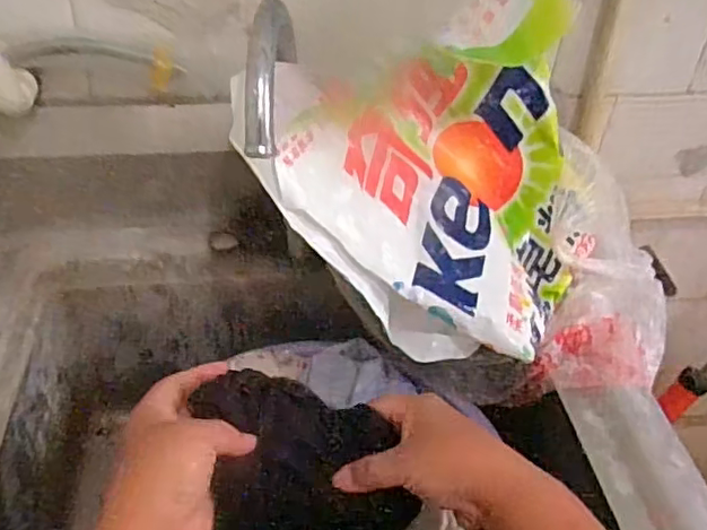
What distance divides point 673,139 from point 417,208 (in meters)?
0.354

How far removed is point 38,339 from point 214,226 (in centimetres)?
19.8

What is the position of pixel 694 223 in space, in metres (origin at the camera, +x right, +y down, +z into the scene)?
(0.403, -0.047, 0.807)

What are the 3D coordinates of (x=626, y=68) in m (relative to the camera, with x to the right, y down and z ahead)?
(0.268, -0.191, 0.681)

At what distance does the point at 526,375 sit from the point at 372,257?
17.7 centimetres

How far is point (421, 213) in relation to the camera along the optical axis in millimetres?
571

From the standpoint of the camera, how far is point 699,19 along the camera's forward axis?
662 millimetres

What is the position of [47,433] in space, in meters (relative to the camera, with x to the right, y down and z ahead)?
(-0.283, 0.156, 0.593)

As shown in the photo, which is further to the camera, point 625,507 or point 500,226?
point 500,226

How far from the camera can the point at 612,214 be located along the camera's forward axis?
64.4cm

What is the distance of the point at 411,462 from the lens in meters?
0.422

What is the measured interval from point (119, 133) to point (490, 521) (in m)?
0.488

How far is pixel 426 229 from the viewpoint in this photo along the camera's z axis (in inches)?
22.26

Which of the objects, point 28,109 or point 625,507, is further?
point 28,109

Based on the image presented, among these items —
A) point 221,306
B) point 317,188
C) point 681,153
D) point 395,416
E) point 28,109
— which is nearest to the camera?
point 395,416

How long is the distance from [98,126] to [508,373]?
447mm

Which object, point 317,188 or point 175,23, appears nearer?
point 317,188

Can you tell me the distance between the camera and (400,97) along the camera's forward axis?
572 mm

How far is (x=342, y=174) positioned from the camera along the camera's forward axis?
54.2 cm

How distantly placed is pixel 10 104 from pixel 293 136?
0.853ft

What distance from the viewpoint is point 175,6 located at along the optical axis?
60.5 centimetres

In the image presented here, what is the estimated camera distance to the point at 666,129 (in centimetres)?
73.7

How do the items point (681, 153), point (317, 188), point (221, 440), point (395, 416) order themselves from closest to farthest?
1. point (221, 440)
2. point (395, 416)
3. point (317, 188)
4. point (681, 153)
